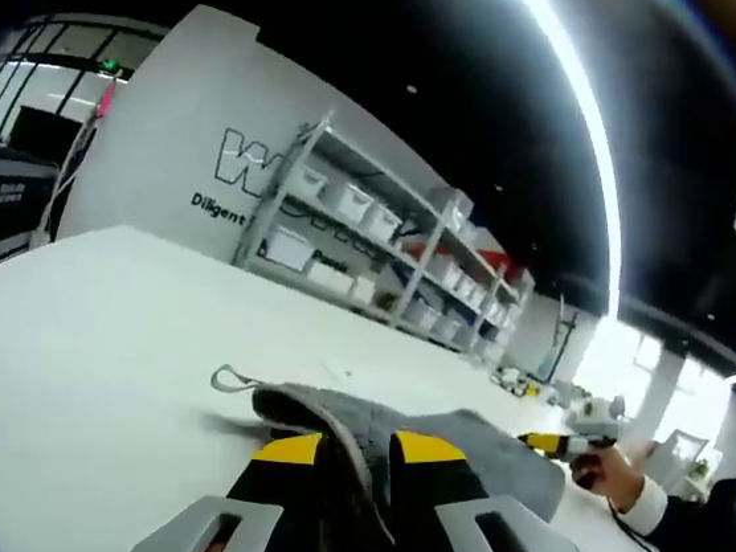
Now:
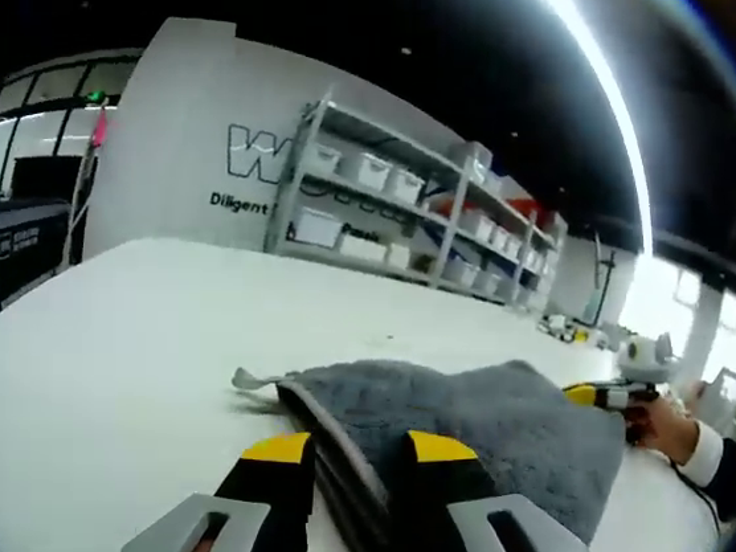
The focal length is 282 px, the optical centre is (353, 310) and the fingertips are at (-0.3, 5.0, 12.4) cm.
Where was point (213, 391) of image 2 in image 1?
[187, 402]
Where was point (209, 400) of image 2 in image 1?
[183, 411]
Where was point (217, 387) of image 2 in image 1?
[190, 399]
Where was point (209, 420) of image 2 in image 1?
[184, 431]
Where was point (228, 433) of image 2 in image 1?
[201, 446]
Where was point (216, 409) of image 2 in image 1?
[189, 418]
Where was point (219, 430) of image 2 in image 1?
[192, 443]
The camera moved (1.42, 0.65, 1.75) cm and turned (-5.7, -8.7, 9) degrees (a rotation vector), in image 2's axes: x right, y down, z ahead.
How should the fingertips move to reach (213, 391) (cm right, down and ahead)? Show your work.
Match in image 1: (187, 402)
Lens distortion: too large to triangulate
Depth ~ 17.6 cm
Right of the camera ~ -9.9 cm
Down from the camera ~ 5.7 cm
From the fingertips = (right, down, depth) - fingertips = (-9.9, 5.7, 17.6) - (-0.3, 5.0, 12.4) = (-9.6, 0.7, 5.2) cm
Between the fingers? no
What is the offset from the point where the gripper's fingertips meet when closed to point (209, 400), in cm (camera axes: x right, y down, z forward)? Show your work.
Match in image 1: (183, 411)
Lens distortion: too large to triangulate
Depth ~ 16.5 cm
Right of the camera ~ -9.6 cm
Down from the camera ~ 6.0 cm
From the fingertips = (right, down, depth) - fingertips = (-9.6, 6.0, 16.5) - (-0.3, 5.0, 12.4) = (-9.3, 1.0, 4.1) cm
Between the fingers? no
